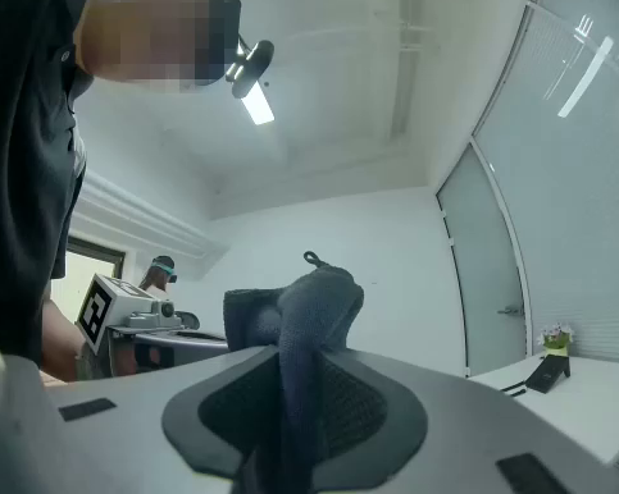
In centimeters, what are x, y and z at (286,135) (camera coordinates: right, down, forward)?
(-30.2, -154.4, 243.0)

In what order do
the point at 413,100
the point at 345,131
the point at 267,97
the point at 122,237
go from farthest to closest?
the point at 345,131 > the point at 413,100 > the point at 122,237 > the point at 267,97

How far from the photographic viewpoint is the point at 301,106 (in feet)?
6.672

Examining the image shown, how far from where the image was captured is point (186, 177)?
2.302 meters

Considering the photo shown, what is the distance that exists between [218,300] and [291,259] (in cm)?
117.3

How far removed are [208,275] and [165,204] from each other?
114.4cm

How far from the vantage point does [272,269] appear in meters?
2.325

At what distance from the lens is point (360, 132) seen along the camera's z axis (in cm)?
248.1

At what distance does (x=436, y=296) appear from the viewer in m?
1.811

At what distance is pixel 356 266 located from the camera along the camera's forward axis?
6.858 feet

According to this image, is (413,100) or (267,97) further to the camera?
(413,100)

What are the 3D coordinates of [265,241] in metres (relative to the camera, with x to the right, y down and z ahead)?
(-0.561, -0.075, 2.446)

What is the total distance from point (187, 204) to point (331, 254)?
203.6 cm

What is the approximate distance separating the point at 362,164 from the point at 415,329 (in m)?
2.108

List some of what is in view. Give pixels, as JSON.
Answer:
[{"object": "cloth", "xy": [301, 318]}]

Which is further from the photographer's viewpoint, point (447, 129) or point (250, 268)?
point (250, 268)

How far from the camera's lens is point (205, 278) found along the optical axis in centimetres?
255.4

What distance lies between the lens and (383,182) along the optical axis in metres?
2.317
